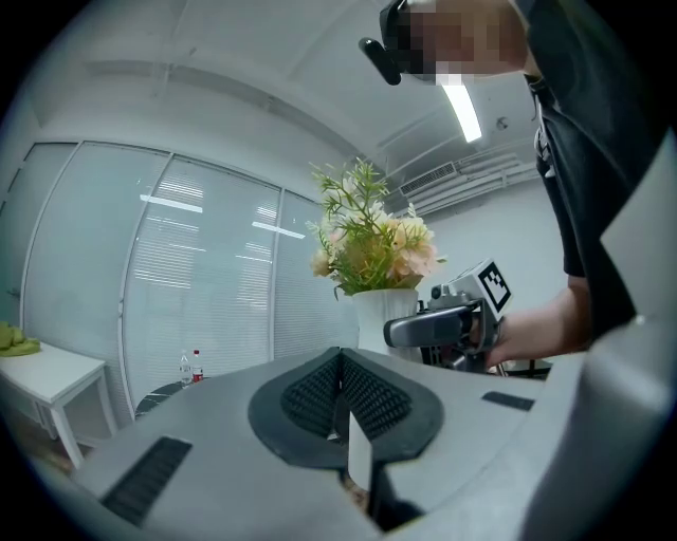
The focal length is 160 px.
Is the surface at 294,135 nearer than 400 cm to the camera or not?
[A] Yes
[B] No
A
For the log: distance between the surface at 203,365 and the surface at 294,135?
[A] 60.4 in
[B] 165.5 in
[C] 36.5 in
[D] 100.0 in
D
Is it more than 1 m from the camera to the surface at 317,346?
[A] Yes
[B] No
A
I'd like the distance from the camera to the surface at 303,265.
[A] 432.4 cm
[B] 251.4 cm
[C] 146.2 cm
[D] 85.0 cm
C
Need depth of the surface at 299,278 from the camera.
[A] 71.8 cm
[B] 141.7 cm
B
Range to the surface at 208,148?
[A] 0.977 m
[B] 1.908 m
A
